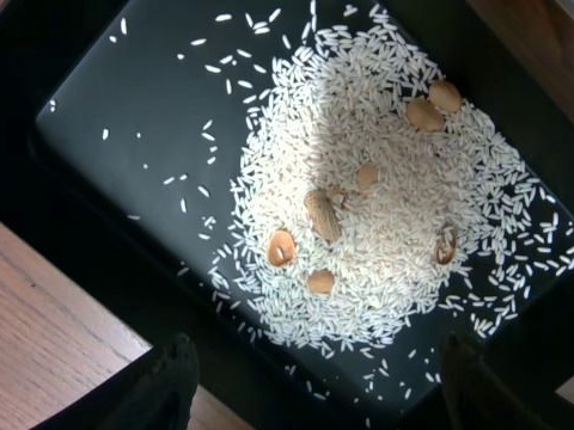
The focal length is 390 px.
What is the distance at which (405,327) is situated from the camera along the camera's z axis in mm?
205

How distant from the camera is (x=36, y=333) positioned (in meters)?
0.22

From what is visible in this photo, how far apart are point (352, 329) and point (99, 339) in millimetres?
139

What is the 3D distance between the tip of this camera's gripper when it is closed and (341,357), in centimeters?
12.7

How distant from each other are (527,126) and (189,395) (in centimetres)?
17.0

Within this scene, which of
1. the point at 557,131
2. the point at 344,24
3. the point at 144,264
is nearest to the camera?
the point at 557,131

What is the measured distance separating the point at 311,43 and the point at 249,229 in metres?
0.09

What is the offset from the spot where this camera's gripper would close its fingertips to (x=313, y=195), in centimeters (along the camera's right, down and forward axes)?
(0.8, -4.4, 9.6)

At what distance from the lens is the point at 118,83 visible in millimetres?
189

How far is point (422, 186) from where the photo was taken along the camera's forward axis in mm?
187

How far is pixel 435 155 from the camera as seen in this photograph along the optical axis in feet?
0.60

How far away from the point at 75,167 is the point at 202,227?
69mm

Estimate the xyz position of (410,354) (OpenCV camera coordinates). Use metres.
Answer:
(0.068, 0.076, 0.208)

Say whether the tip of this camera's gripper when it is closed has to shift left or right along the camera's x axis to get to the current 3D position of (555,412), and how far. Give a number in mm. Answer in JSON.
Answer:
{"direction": "right", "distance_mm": 34}

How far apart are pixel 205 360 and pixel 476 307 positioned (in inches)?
5.58

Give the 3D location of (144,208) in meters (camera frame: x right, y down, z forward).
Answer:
(-0.071, -0.003, 0.201)

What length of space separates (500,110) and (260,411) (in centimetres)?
18.1

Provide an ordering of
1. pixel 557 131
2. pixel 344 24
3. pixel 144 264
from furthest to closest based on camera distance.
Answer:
1. pixel 144 264
2. pixel 344 24
3. pixel 557 131

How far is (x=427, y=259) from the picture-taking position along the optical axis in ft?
0.64

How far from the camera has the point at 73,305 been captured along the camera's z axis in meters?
0.22

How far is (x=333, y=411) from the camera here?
0.22m

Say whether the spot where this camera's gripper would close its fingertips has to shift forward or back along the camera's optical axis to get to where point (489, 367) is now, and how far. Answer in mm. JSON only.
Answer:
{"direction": "back", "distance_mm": 25}

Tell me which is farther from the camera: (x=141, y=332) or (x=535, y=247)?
(x=535, y=247)

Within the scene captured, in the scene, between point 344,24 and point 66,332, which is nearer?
point 344,24

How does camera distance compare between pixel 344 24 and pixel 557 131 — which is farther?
pixel 344 24

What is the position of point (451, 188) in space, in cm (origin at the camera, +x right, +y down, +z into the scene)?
(8.2, -1.3, 18.7)

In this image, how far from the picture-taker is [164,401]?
0.261 ft
